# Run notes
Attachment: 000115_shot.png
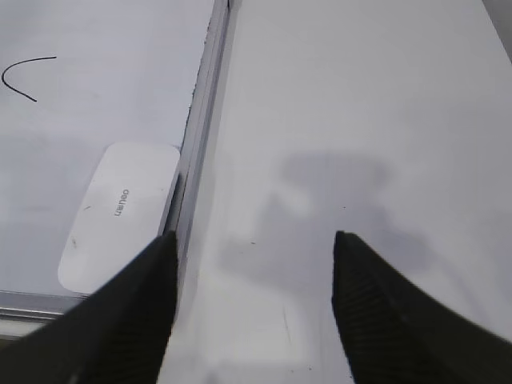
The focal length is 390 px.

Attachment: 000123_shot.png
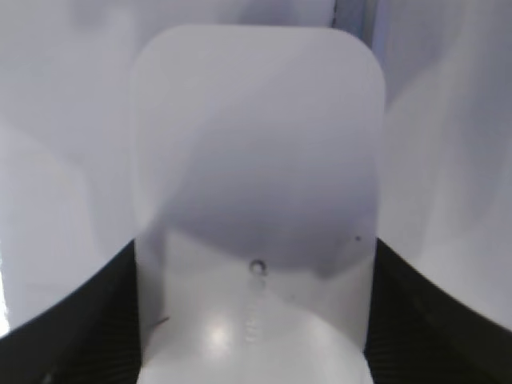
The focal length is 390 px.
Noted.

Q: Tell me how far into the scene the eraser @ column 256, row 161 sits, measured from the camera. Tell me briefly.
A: Roughly 3.7 inches from the viewpoint.
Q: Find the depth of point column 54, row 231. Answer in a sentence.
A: It's about 6.0 inches away.
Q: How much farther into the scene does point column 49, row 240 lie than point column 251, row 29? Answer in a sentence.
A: The gap is 2.5 inches.
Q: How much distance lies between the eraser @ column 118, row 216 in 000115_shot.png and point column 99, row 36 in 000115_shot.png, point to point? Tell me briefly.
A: About 10.5 inches, straight-line.
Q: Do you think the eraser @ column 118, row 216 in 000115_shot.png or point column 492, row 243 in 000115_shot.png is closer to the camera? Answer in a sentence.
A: Pretty sure it's the eraser @ column 118, row 216 in 000115_shot.png.
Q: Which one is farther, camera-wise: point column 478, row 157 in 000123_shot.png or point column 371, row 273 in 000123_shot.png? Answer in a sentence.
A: Point column 478, row 157 in 000123_shot.png is further.
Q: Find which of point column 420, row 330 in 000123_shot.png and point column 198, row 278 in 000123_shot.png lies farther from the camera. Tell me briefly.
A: Farther: point column 198, row 278 in 000123_shot.png
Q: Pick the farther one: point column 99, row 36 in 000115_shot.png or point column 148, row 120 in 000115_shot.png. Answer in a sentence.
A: The more distant is point column 99, row 36 in 000115_shot.png.
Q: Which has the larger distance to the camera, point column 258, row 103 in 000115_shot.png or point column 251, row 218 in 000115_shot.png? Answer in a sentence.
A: I'd go with point column 258, row 103 in 000115_shot.png.
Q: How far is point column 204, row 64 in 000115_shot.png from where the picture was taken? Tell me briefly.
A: 17.3 inches.
